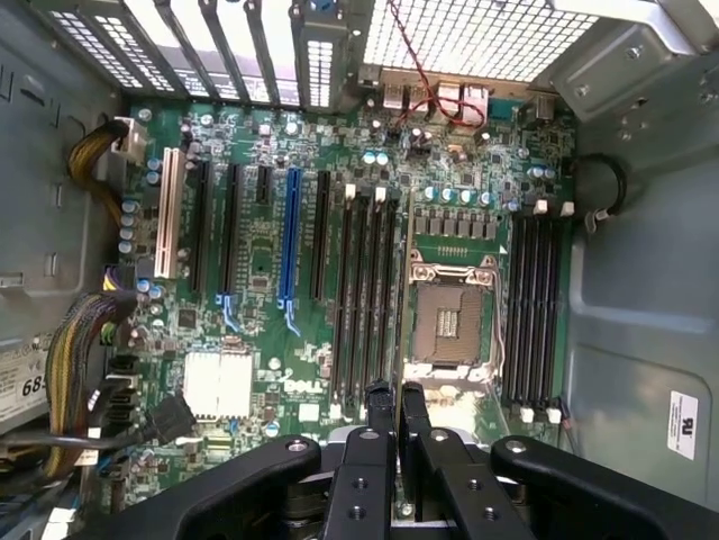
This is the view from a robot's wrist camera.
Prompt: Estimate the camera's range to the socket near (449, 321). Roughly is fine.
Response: About 32cm.

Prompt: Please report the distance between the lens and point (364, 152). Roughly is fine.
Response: About 32cm.

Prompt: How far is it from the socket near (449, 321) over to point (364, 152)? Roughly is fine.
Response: About 14cm.

